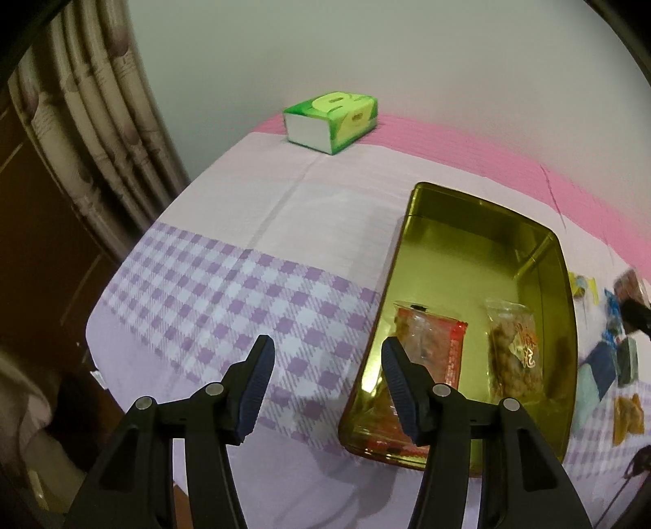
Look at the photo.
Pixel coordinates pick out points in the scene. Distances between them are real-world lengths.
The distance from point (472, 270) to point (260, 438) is 251 mm.
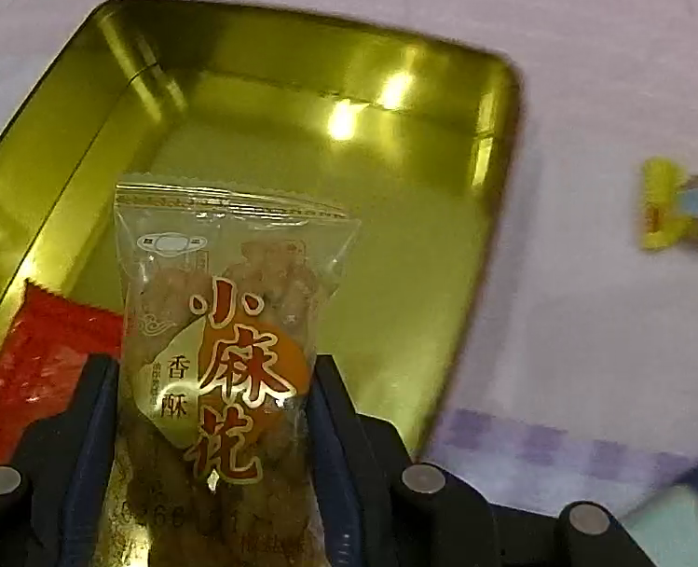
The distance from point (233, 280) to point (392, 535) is 59 mm.
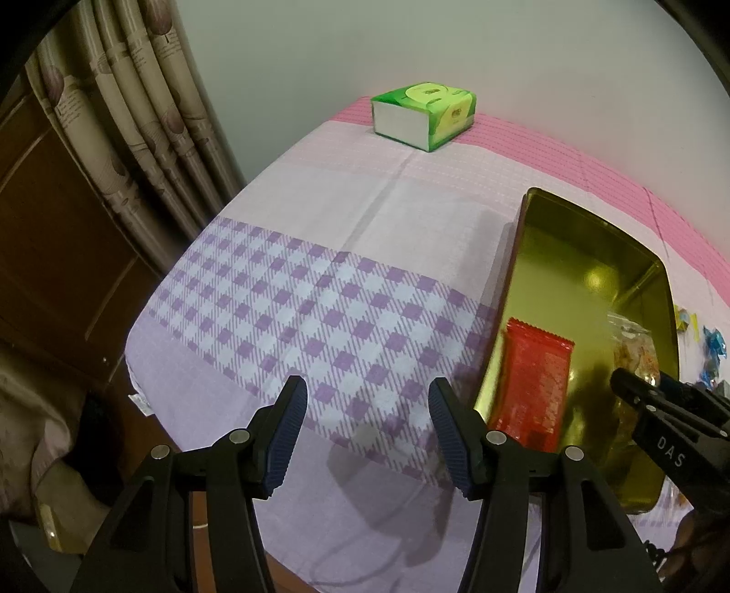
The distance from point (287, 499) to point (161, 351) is 182 mm.
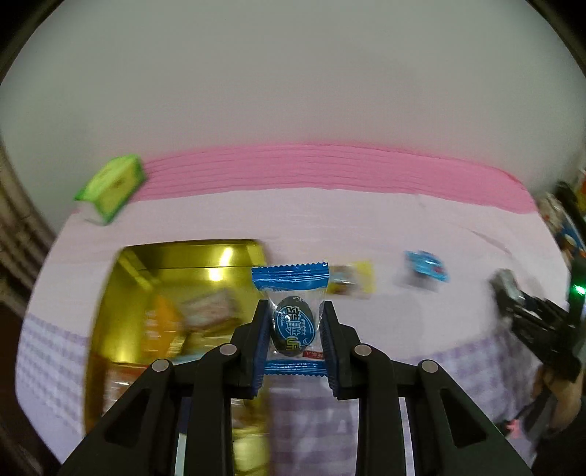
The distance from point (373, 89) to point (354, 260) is 336 mm.
